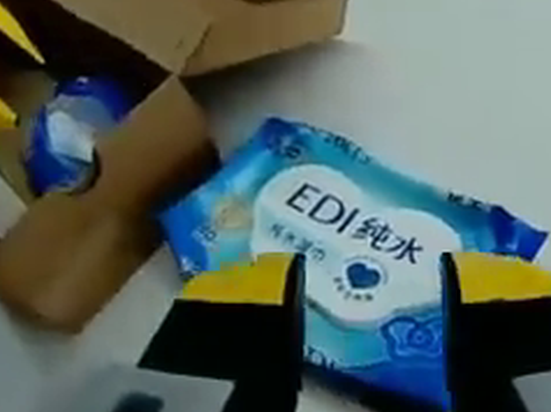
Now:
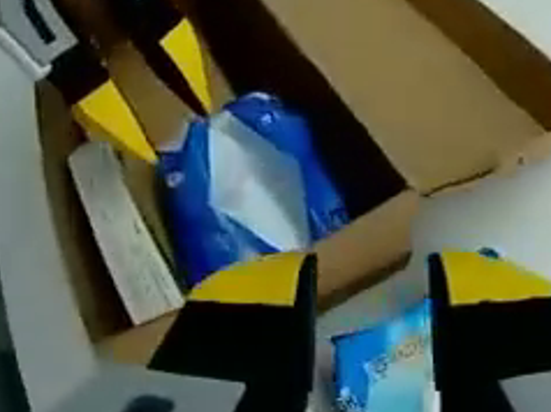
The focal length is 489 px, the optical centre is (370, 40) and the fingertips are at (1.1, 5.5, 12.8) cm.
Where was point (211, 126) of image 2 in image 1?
[49, 110]
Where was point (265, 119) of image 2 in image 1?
[84, 87]
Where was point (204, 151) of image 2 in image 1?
[46, 128]
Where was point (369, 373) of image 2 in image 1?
[201, 242]
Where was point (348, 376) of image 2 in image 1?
[182, 247]
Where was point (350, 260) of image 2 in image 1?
[146, 148]
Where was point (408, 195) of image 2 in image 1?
[173, 81]
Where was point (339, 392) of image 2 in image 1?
[181, 263]
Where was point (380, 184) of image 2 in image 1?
[155, 83]
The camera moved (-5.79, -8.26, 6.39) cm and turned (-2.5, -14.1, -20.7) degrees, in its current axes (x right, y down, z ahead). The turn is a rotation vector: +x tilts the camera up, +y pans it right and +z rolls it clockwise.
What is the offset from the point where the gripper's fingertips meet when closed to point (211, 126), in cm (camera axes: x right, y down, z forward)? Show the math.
In image 1: (49, 110)
Lens distortion: too large to triangulate
Depth: about 26.1 cm
Right of the camera: about -8.9 cm
Down from the camera: about 4.8 cm
From the fingertips = (right, down, depth) - fingertips = (-8.9, 4.8, 26.1) - (1.1, 5.5, 12.8) = (-10.0, -0.7, 13.3) cm
Between the fingers? no
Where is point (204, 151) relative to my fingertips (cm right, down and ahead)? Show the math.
In image 1: (46, 128)
Lens distortion: too large to triangulate
Depth: about 24.9 cm
Right of the camera: about -8.9 cm
Down from the camera: about 6.0 cm
From the fingertips = (right, down, depth) - fingertips = (-8.9, 6.0, 24.9) - (1.1, 5.5, 12.8) = (-10.0, 0.5, 12.1) cm
Between the fingers? no
